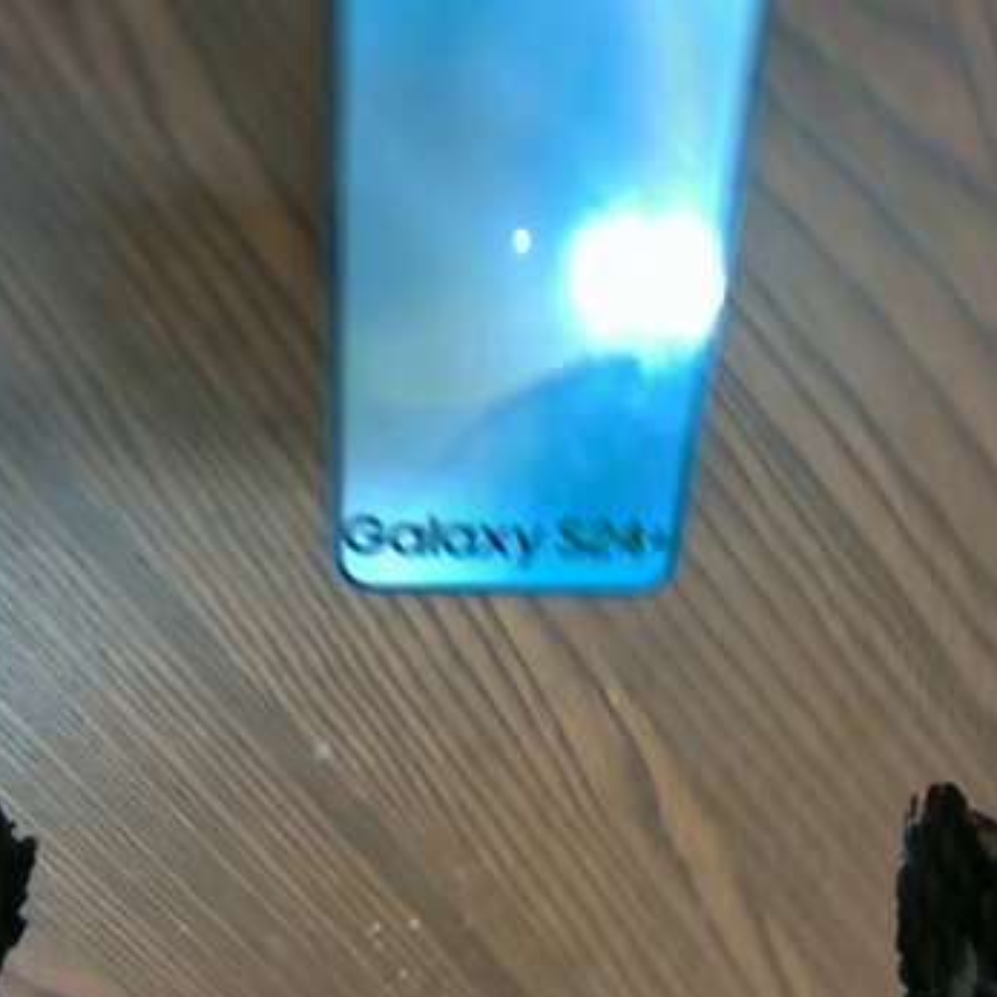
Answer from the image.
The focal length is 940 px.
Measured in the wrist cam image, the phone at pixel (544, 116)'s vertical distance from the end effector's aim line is 2.5 in up.
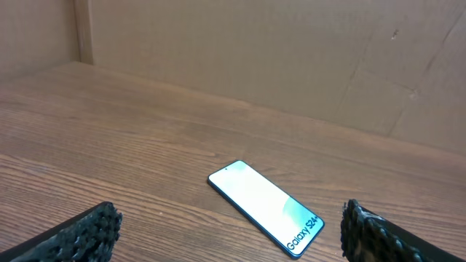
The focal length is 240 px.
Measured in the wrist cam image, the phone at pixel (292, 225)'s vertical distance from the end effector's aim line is 6.4 in down.
